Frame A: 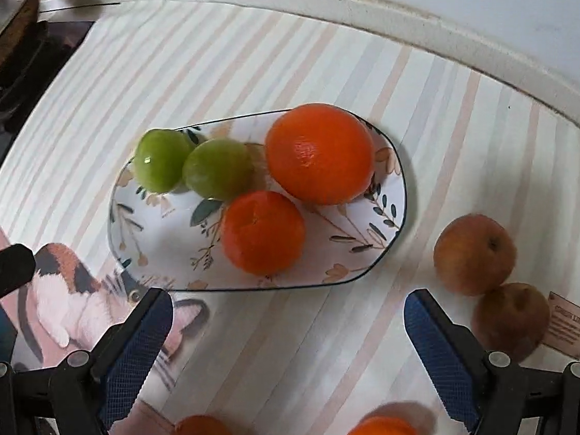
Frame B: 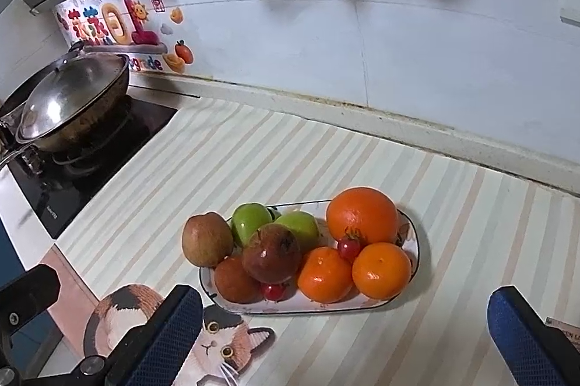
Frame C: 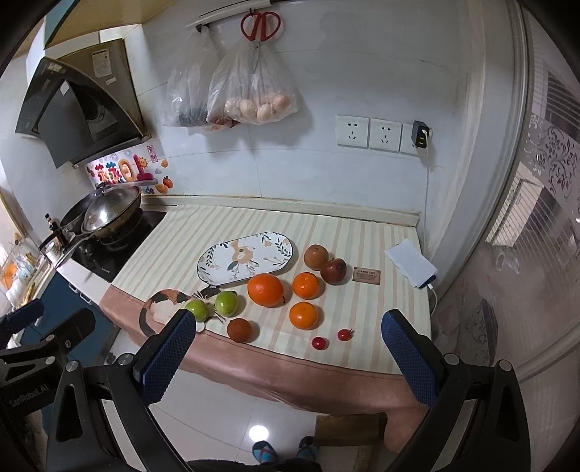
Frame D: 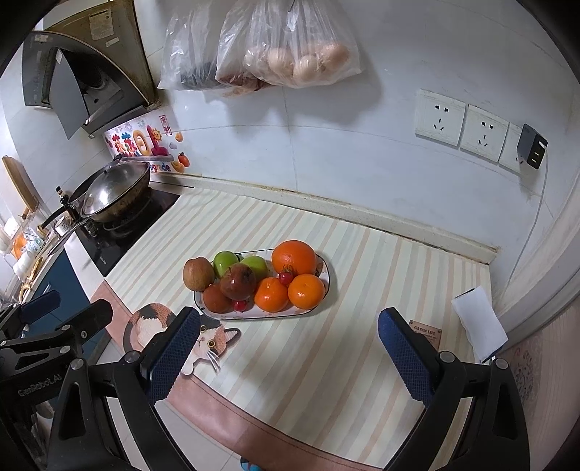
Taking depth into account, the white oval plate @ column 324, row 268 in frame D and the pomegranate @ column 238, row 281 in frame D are 17.3 cm apart.
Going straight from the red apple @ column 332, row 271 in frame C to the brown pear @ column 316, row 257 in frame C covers 6.0 cm.
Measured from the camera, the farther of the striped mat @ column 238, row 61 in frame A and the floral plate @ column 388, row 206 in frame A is the striped mat.
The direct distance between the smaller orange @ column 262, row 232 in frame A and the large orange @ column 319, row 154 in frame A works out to 6.8 cm.
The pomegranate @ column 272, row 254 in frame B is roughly 6.2 cm across.
